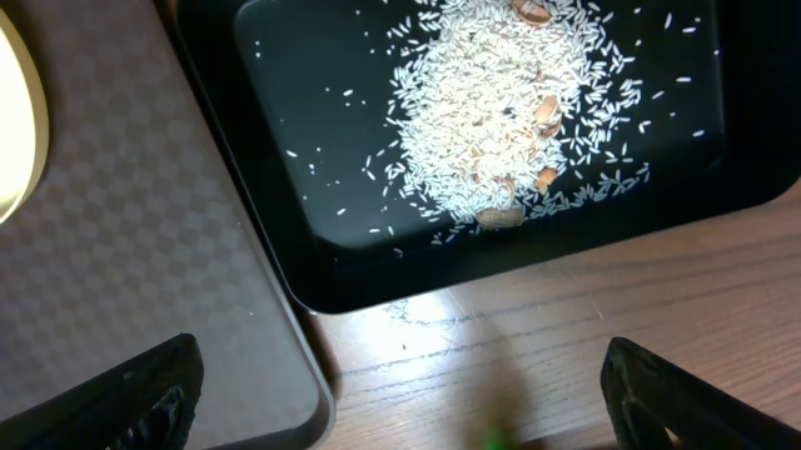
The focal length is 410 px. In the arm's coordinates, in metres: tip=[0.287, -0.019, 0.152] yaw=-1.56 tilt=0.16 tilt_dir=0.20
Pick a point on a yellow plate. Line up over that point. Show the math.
Yellow plate: pixel (23, 106)
Spot straight below the gripper: (406, 208)
Gap right in the picture ≈ -0.222 m
Gap up in the picture ≈ 0.060 m
Picture right, in the arm's axes = (cos(yaw), sin(yaw)) = (cos(-1.56), sin(-1.56)) = (0.011, -1.000)
Picture up, in the arm's axes = (-sin(yaw), cos(yaw)) = (1.000, 0.011)
Move = gap right × picture right + gap up × picture up = -0.222 × (0.011, -1.000) + 0.060 × (1.000, 0.011) = (0.058, 0.223) m
New position = tip + move = (0.287, -0.019) + (0.058, 0.223) = (0.345, 0.204) m
Distance to move = √(0.058² + 0.223²) = 0.230 m
Lined up to begin with (within 0.02 m)? 0.230 ≥ 0.02, so no
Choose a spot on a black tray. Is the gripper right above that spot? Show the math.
Black tray: pixel (724, 170)
Spot straight below the gripper: (406, 208)
Gap right in the picture ≈ 0.186 m
Gap up in the picture ≈ 0.026 m
Picture right, in the arm's axes = (cos(yaw), sin(yaw)) = (cos(-1.56), sin(-1.56)) = (0.011, -1.000)
Picture up, in the arm's axes = (-sin(yaw), cos(yaw)) = (1.000, 0.011)
Move = gap right × picture right + gap up × picture up = 0.186 × (0.011, -1.000) + 0.026 × (1.000, 0.011) = (0.028, -0.186) m
New position = tip + move = (0.287, -0.019) + (0.028, -0.186) = (0.315, -0.205) m
Distance to move = √(0.028² + (-0.186)²) = 0.188 m
Lined up (within 0.02 m)? 0.188 ≥ 0.02, so no
